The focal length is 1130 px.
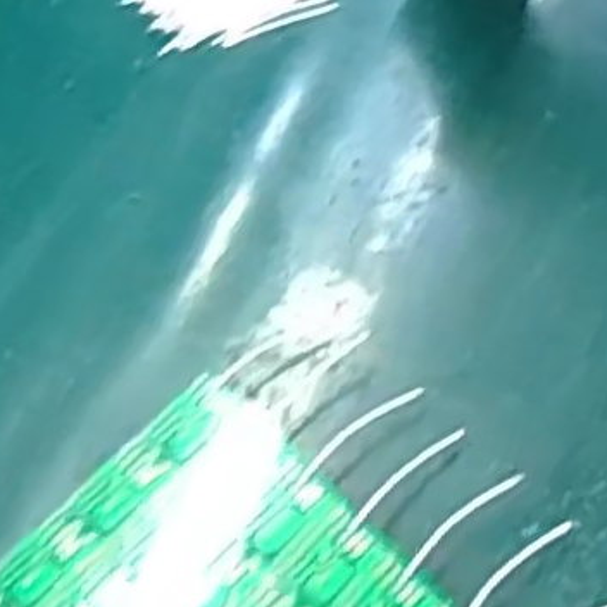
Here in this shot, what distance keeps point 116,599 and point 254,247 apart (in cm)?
11.8

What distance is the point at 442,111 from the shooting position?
0.388 meters

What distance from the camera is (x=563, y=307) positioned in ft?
1.165

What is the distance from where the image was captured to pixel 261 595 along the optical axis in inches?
12.37

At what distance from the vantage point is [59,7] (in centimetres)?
41.7

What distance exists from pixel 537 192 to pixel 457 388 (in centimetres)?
7.4

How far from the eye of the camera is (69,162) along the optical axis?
0.391 metres

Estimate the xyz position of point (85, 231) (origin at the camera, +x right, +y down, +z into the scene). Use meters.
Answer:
(-0.073, -0.024, 0.377)

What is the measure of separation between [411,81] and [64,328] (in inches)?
5.74

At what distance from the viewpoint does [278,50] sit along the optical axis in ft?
1.320

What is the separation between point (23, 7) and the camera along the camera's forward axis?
42.0 cm

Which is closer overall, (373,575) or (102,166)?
(373,575)

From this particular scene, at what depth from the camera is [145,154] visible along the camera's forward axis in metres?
0.388

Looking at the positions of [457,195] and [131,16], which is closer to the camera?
[457,195]

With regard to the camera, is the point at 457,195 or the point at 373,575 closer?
the point at 373,575

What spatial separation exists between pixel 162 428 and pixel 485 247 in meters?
0.116

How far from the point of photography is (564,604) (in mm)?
318

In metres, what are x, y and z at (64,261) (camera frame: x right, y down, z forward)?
(-0.079, -0.014, 0.372)

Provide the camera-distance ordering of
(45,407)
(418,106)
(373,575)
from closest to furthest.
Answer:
(373,575) → (45,407) → (418,106)

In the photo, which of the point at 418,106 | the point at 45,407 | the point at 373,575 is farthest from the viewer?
the point at 418,106

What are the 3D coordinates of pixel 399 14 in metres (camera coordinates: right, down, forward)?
(0.035, -0.105, 0.406)

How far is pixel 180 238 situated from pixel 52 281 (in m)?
0.044

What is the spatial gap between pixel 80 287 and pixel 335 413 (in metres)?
0.094
